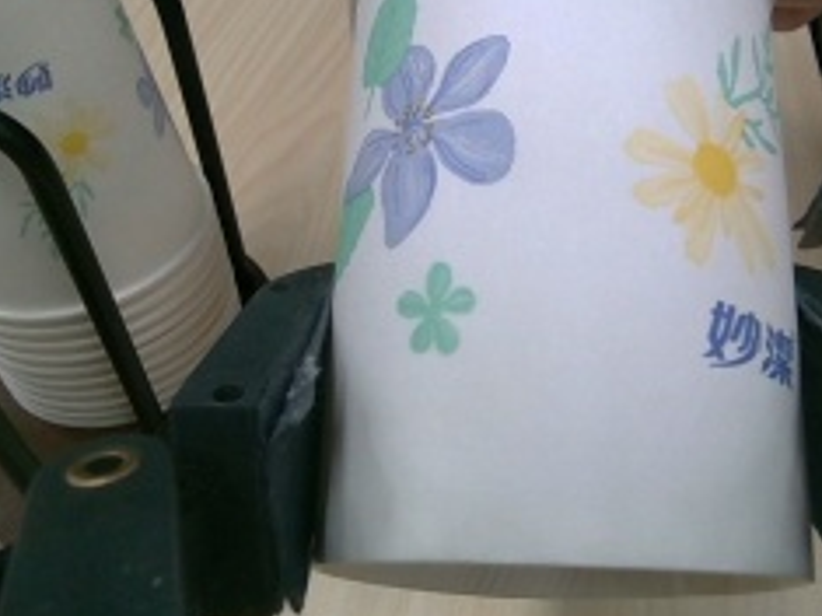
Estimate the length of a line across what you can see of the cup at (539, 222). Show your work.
Real span ≈ 4.5 cm
Opposite edges: (344, 222), (788, 222)
Apparent span = 788 − 344 = 444 px
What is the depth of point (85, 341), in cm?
19.5
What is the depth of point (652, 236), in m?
0.07
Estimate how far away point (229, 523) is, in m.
0.07
